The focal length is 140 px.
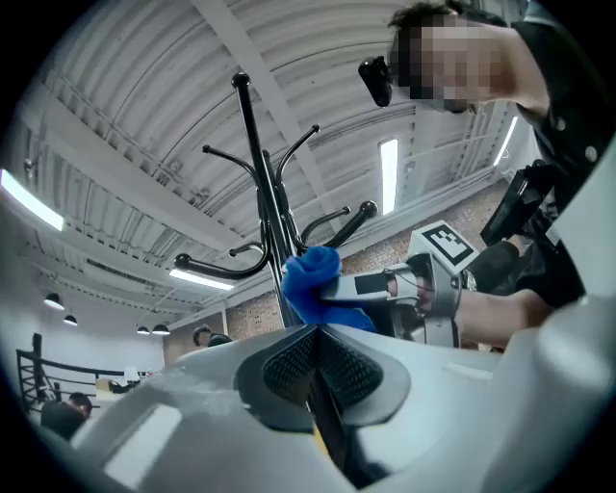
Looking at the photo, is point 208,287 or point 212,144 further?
point 208,287

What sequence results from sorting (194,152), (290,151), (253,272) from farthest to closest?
(194,152) > (290,151) > (253,272)

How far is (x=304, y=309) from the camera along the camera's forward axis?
134 millimetres

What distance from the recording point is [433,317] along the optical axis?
11.1 cm

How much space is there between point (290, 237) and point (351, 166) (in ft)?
6.857

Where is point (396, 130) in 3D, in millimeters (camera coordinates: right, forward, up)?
(1096, 1444, 1621)

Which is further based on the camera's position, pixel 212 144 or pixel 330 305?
pixel 212 144

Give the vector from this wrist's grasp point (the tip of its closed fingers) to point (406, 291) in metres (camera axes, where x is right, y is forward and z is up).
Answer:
(0.084, 0.017, 0.014)

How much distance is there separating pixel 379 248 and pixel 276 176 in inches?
110.72

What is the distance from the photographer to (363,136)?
4.828 ft

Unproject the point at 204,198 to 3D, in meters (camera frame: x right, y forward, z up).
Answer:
(-1.409, 1.548, 0.681)

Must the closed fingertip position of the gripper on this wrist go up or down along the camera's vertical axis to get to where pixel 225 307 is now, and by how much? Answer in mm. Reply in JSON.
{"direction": "down", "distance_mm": 1500}

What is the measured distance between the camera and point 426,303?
0.118 meters

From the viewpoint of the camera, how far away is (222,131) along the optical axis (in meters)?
1.026

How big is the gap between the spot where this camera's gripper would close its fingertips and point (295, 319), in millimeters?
55

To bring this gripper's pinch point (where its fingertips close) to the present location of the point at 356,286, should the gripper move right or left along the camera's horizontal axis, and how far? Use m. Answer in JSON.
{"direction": "right", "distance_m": 0.033}

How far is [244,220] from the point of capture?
6.873ft

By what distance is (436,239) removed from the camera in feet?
0.443

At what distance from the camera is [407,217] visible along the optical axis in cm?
268.8

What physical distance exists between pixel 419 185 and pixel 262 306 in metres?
4.164

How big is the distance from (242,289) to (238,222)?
2039 millimetres

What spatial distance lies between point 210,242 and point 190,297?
284.9 centimetres

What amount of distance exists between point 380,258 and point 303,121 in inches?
98.48

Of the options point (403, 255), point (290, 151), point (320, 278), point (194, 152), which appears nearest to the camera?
point (320, 278)

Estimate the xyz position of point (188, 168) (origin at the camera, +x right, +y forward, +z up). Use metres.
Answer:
(-1.380, 1.162, 0.919)

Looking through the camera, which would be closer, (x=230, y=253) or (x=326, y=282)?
(x=326, y=282)

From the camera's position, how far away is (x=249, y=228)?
227.4 cm
